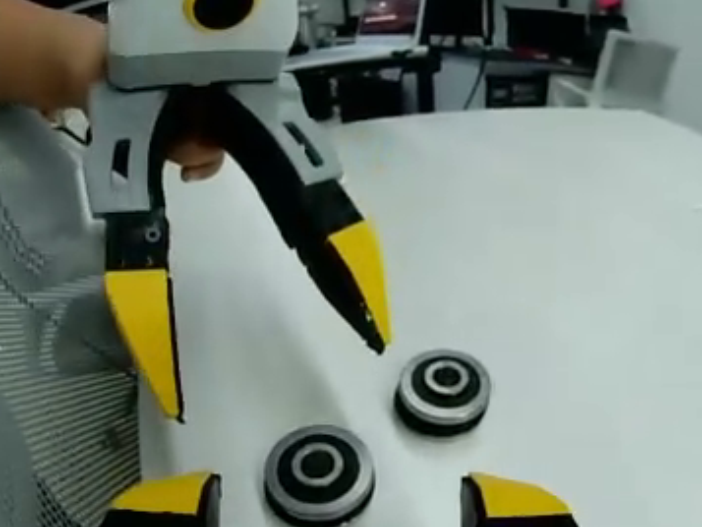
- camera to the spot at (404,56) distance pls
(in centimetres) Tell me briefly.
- It's 64.8 centimetres away.
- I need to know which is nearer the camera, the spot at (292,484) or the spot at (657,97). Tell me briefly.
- The spot at (292,484) is in front.
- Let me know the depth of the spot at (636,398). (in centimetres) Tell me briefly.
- I'd estimate 17.4 centimetres.
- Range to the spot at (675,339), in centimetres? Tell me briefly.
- Its depth is about 20.4 centimetres.
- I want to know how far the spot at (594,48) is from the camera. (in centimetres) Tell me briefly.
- Roughly 181.5 centimetres from the viewpoint.
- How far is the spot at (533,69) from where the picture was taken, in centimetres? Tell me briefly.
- It's about 177.9 centimetres away.
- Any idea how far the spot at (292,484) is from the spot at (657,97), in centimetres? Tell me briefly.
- I'd say 208.7 centimetres.
